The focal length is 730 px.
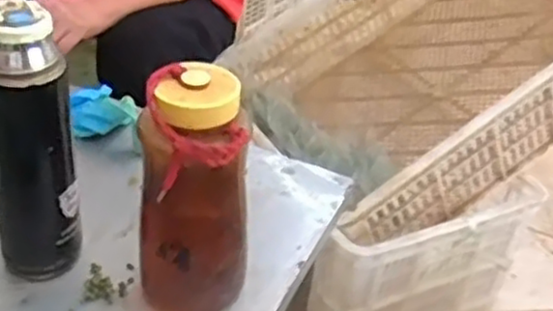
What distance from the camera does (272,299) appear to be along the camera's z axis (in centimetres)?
64.3

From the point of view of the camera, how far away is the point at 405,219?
40.28 inches

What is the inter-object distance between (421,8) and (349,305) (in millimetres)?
622

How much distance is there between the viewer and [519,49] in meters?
1.199

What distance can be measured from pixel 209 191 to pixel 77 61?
0.720 meters

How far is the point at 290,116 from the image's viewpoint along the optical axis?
1.143 meters

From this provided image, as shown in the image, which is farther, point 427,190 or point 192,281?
point 427,190

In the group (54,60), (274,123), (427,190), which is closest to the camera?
(54,60)

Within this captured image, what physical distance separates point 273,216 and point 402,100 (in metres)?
0.601

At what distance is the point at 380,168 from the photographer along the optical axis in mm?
1044

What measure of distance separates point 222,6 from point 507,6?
1.693 feet

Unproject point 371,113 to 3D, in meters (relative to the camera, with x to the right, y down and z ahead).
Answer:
(0.170, -0.075, 1.307)

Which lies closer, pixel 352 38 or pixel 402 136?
pixel 402 136

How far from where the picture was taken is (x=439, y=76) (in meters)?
1.231

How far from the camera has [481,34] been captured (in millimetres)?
1299

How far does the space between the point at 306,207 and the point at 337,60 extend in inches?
25.44

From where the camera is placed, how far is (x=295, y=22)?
1268mm

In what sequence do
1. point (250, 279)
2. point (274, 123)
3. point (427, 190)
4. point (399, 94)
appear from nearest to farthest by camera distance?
point (250, 279), point (427, 190), point (274, 123), point (399, 94)

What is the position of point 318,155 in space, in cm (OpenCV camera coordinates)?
(6.2, 0.1, 107.2)

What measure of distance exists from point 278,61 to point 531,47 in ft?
1.406

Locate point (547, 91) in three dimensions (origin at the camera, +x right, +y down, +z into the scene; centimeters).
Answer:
(37.5, -8.9, 101.3)

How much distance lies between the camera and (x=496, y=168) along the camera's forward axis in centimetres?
105.7

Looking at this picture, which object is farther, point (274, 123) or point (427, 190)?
point (274, 123)
